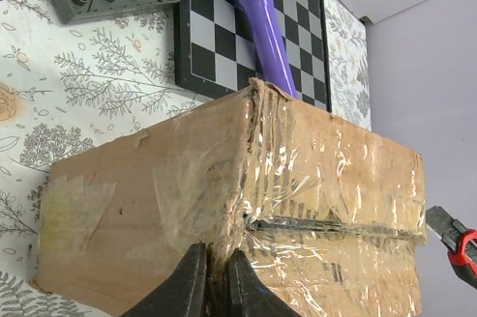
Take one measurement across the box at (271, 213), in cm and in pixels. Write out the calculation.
Physical span ≈ 26.8 cm
Endpoints: (39, 272), (423, 176)
Apparent span = √((423 - 39)² + (272 - 176)²) = 396 px
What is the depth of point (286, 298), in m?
0.159
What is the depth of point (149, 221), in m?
0.171
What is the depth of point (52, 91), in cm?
30.9
